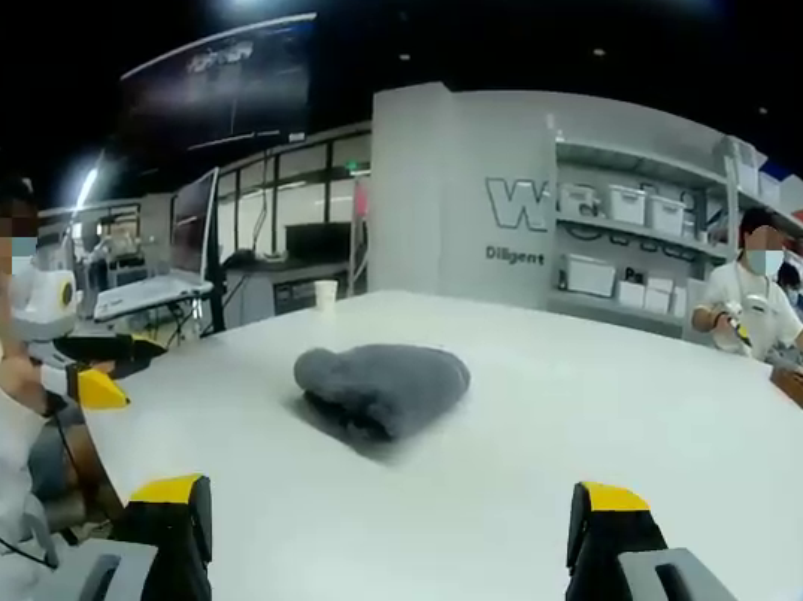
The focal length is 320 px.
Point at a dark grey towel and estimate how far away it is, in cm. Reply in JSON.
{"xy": [382, 392], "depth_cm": 31.4}
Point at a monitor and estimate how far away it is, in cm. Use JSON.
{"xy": [193, 203], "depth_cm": 59.9}
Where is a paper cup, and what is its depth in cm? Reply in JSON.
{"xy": [326, 288], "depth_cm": 91.3}
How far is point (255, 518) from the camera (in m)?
0.218
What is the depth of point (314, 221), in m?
3.787
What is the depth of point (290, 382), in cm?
47.3
